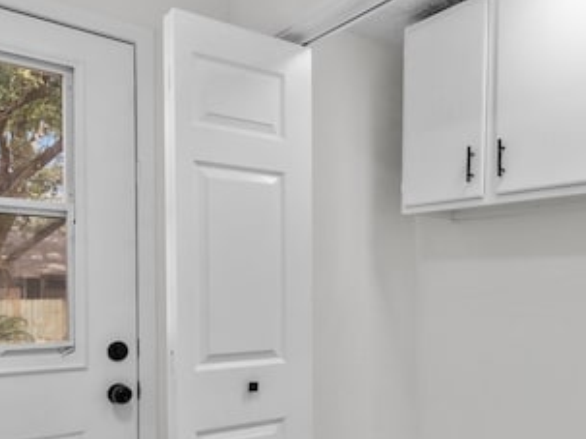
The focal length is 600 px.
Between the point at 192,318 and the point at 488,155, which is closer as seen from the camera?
the point at 192,318

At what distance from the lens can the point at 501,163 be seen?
6.92ft

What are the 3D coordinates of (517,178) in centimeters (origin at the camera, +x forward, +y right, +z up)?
(205, 79, 14)

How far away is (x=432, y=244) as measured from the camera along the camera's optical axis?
2.71 m

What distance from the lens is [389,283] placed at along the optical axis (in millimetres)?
2692

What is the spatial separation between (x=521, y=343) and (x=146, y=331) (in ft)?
4.65

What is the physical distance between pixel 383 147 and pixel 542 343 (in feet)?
3.65

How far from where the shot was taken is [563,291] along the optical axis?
2.12 meters

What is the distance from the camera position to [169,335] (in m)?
1.81

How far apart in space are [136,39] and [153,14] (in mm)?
123

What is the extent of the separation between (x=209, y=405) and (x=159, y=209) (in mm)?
704

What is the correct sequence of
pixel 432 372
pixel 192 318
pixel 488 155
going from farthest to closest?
1. pixel 432 372
2. pixel 488 155
3. pixel 192 318

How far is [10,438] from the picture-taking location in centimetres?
185

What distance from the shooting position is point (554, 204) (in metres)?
2.17

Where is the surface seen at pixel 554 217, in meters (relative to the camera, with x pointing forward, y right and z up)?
(2.18, 1.00, 0.01)

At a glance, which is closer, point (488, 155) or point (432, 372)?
point (488, 155)

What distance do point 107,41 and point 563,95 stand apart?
1484 millimetres

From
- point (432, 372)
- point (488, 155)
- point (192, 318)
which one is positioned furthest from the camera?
point (432, 372)

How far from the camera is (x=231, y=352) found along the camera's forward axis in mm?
1870

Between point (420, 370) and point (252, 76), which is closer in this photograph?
point (252, 76)

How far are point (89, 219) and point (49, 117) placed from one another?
33cm

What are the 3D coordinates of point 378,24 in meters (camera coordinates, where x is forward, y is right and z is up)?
(2.62, 0.38, 0.81)

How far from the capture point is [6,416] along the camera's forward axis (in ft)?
6.07
